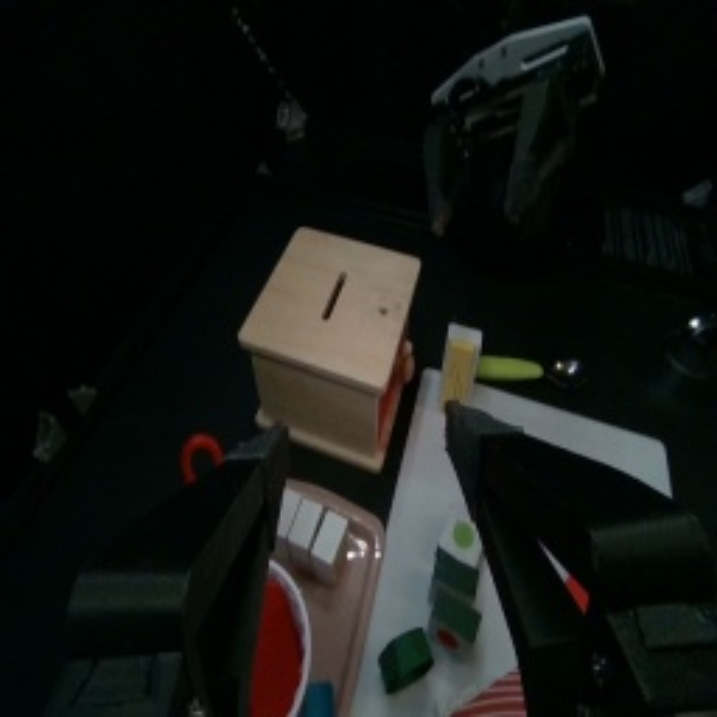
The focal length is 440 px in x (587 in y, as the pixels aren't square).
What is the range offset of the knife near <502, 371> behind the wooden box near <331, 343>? 0.100 metres.
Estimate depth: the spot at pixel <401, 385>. 0.499 metres.
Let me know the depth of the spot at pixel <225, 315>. 0.565 metres.
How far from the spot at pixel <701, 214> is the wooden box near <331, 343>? 0.626 metres.
